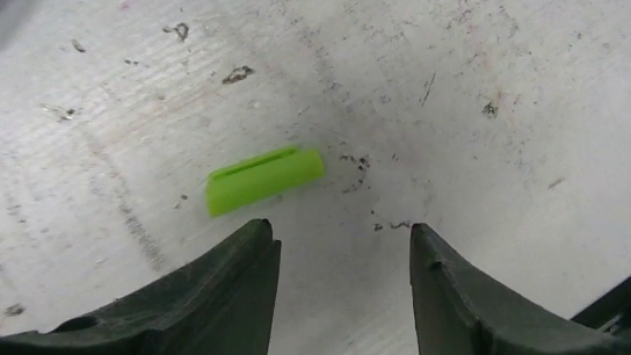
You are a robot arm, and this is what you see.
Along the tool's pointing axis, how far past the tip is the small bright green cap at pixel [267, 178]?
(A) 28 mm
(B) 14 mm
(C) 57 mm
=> (A) 28 mm
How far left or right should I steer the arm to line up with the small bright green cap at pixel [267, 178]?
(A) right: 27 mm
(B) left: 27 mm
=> (B) left: 27 mm
